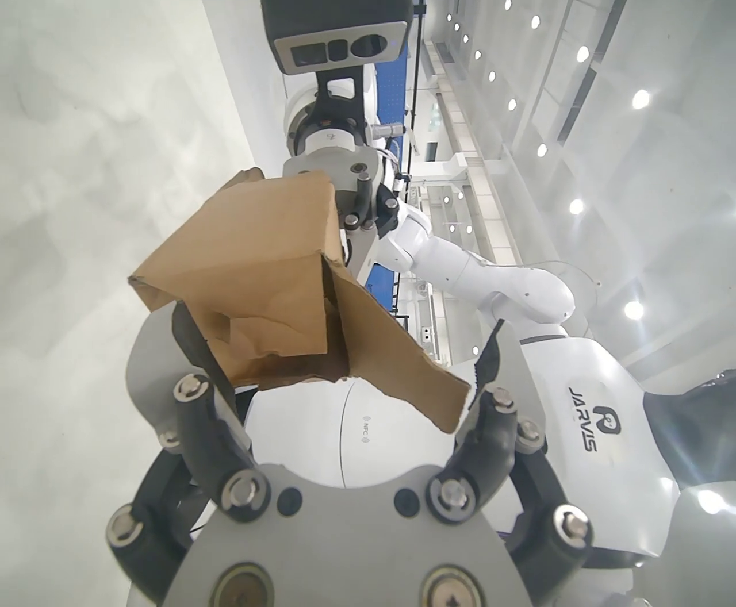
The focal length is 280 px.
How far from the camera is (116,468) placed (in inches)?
9.89

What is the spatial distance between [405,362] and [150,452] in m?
0.350

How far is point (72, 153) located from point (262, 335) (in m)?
0.250

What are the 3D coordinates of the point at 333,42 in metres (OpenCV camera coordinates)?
(-0.008, -0.122, 0.119)

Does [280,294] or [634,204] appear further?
[634,204]

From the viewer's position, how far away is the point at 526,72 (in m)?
4.512

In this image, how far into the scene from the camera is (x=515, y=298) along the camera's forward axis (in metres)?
0.487

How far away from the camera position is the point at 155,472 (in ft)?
0.235

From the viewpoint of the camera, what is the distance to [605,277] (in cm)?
371.6

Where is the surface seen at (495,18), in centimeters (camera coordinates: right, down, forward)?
(281.4, -567.0, 486.1)

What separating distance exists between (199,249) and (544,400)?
0.394 metres

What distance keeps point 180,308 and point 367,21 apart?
143mm

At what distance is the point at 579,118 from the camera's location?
3757 millimetres

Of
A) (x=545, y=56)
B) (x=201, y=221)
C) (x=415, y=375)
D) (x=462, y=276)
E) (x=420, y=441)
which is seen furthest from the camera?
(x=545, y=56)

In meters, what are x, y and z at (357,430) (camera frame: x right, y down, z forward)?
(0.010, 0.189, 0.424)

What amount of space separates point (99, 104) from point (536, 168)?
614.7cm

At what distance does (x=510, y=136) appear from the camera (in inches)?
202.67

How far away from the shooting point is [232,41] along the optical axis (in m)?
1.555

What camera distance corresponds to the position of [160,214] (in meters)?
0.309

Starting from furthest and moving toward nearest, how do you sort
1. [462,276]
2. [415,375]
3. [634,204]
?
[634,204] > [462,276] > [415,375]

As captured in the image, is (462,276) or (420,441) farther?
(462,276)

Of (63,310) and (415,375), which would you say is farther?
(63,310)

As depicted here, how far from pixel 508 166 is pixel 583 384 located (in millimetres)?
6416
